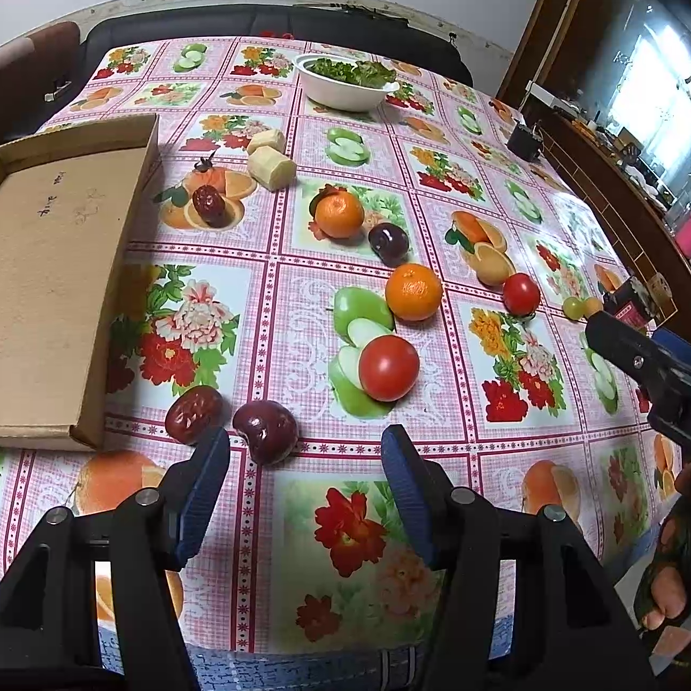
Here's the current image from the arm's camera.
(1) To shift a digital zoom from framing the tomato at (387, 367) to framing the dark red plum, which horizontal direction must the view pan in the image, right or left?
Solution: left
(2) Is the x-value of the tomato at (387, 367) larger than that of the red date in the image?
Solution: yes
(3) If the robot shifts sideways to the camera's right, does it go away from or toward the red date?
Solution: away from
